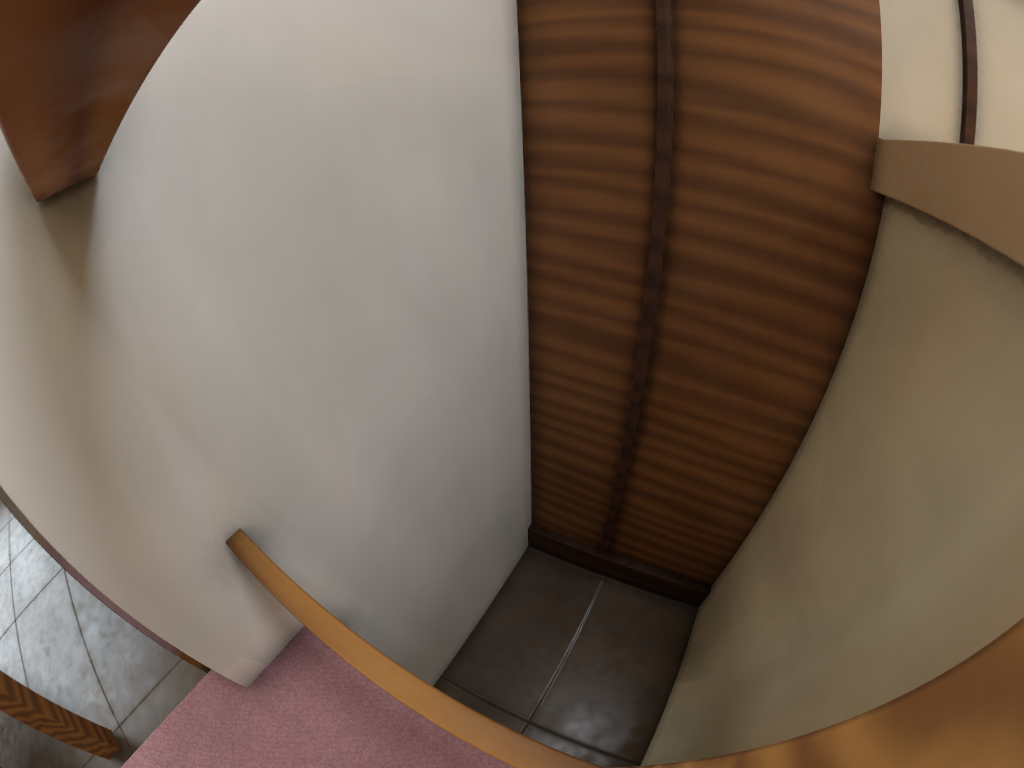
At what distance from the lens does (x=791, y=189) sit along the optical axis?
33.2cm

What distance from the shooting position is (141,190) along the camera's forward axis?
0.13m

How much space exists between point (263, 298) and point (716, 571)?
882 millimetres

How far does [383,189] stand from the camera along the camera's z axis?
296 mm

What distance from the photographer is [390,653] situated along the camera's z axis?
1.589 ft

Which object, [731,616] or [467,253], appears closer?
[467,253]

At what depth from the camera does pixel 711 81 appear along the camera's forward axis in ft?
1.02

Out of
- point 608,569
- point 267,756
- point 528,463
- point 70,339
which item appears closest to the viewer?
point 70,339

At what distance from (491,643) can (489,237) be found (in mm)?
788

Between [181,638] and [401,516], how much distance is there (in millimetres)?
284

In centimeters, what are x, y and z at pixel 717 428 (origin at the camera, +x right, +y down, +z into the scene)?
(30.6, 6.6, 54.3)

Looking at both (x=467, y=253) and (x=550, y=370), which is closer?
(x=467, y=253)

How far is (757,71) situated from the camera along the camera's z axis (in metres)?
0.28

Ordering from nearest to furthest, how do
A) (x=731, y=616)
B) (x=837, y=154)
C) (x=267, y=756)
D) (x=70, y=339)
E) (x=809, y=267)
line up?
(x=70, y=339) → (x=267, y=756) → (x=837, y=154) → (x=809, y=267) → (x=731, y=616)

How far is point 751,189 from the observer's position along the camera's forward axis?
0.36m

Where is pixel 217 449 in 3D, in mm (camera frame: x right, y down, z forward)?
(-202, 45, 222)

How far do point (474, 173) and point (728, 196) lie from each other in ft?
0.94

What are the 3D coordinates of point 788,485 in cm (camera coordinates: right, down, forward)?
(40.5, 14.9, 48.1)

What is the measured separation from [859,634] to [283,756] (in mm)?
478

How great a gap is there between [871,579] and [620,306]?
0.44m

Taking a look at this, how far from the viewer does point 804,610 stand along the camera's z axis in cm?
27.7

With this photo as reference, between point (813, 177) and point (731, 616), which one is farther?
point (731, 616)

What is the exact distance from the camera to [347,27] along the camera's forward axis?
7.82 inches
